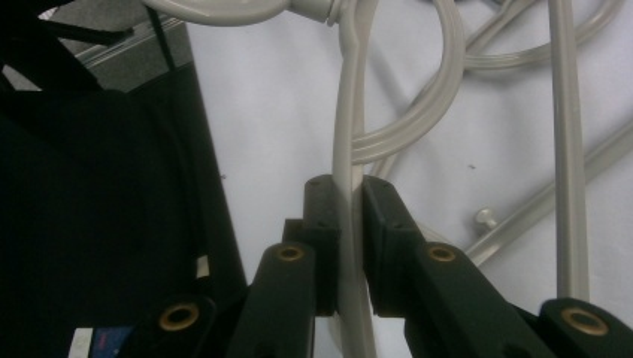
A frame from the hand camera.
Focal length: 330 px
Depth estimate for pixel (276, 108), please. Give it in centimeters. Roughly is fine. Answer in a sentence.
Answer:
It's roughly 22cm from the lens.
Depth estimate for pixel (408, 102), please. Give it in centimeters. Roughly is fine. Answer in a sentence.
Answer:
It's roughly 20cm from the lens.
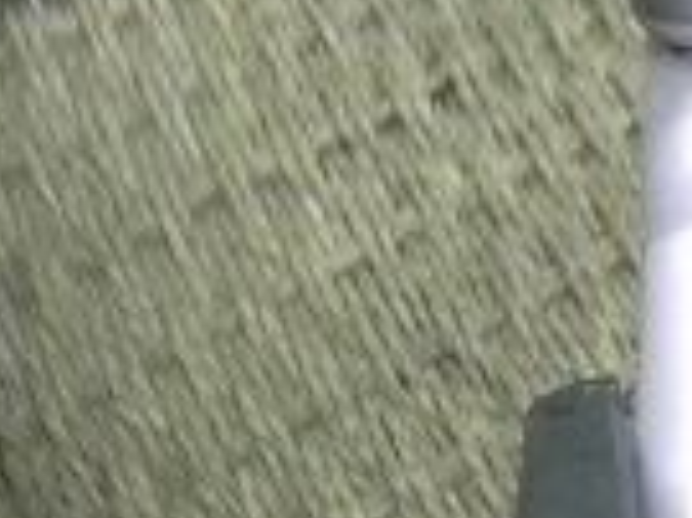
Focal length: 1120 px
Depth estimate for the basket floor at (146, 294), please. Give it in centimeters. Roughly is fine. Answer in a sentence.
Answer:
It's roughly 24cm from the lens.
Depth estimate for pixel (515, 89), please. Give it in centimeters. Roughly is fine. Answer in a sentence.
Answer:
It's roughly 24cm from the lens.
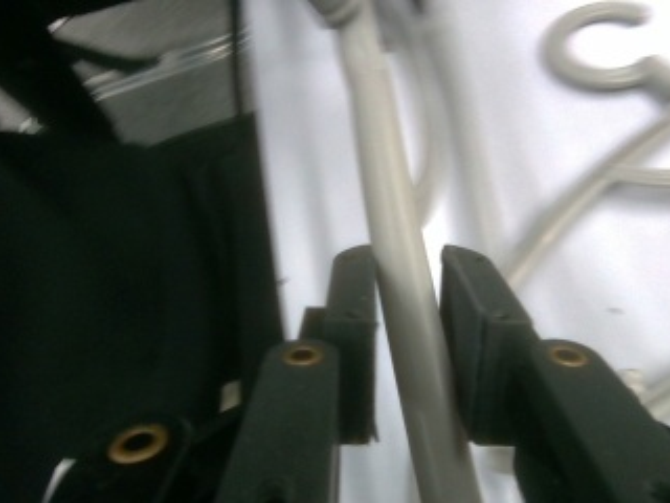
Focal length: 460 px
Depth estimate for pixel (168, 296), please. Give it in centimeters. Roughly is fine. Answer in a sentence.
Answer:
It's roughly 28cm from the lens.
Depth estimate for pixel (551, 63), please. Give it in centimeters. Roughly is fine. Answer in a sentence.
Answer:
It's roughly 24cm from the lens.
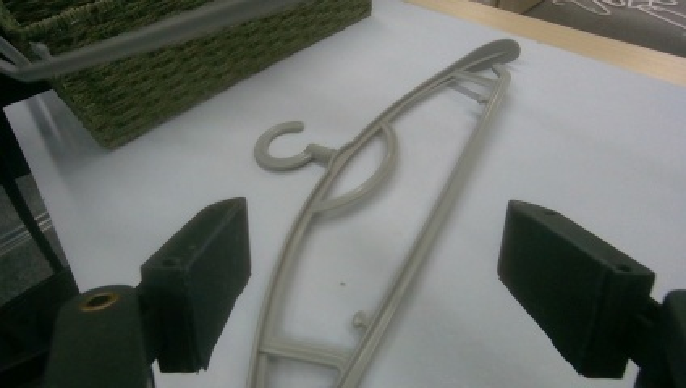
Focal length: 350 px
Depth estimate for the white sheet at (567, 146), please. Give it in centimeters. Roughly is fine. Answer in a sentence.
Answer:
It's roughly 29cm from the lens.
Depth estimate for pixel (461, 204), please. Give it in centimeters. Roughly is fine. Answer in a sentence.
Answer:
It's roughly 27cm from the lens.
